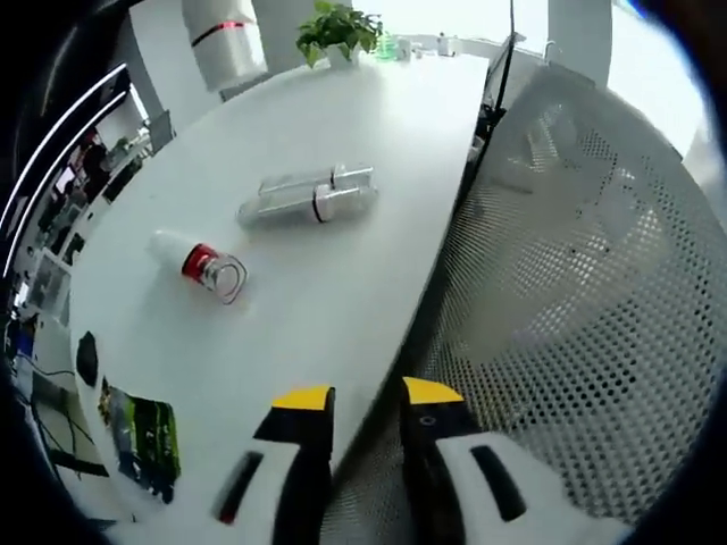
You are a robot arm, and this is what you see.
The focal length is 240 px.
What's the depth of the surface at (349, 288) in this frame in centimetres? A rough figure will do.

Roughly 18 cm from the viewpoint.

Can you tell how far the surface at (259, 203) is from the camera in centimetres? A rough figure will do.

Its depth is about 21 cm.

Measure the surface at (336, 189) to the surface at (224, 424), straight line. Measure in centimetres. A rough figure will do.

Roughly 22 cm in a straight line.

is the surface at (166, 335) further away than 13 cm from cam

yes

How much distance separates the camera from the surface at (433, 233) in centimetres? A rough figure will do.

Maybe 20 cm.

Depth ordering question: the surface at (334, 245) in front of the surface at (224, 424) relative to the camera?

no

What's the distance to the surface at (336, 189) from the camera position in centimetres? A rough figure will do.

20 cm.

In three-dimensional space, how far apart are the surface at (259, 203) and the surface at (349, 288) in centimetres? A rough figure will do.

Just about 12 cm.

